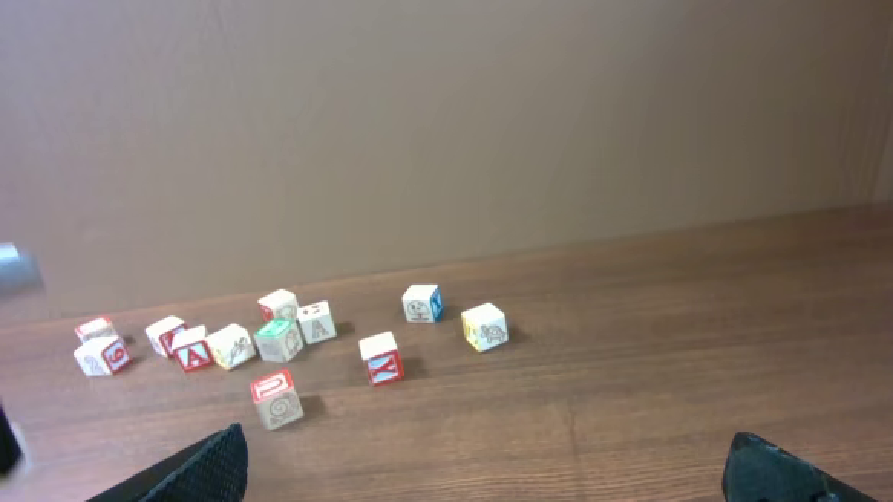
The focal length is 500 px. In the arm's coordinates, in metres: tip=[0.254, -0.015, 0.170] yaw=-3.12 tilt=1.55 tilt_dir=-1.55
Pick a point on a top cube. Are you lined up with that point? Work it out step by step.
Top cube: pixel (423, 296)
Spot straight below the gripper: below the image
Offset right in the image ≈ -0.084 m
Offset up in the image ≈ 0.375 m
Image right, in the arm's axes = (cos(yaw), sin(yaw)) = (cos(-3.12), sin(-3.12)) = (-1.000, -0.022)
Image up, in the arm's axes = (-sin(yaw), cos(yaw)) = (0.022, -1.000)
Move = offset right × image right + offset up × image up = -0.084 × (-1.000, -0.022) + 0.375 × (0.022, -1.000) = (0.092, -0.373) m
New position = tip + move = (0.254, -0.015) + (0.092, -0.373) = (0.346, -0.388) m
Length of the move = √(0.092² + (-0.373)²) = 0.384 m
Lined up (within 0.02 m)? 0.384 ≥ 0.02, so no
